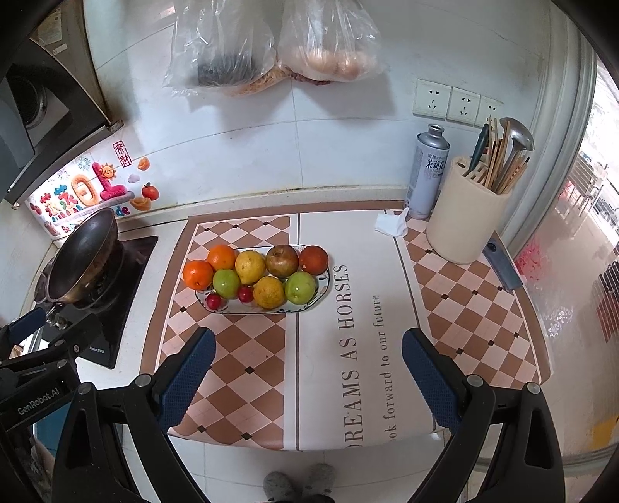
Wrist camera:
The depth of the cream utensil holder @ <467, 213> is 38.0 cm.
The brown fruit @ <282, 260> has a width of 6.1 cm.
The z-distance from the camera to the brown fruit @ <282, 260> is 44.0 cm.
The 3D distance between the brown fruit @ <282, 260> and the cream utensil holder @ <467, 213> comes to 37.1 cm.
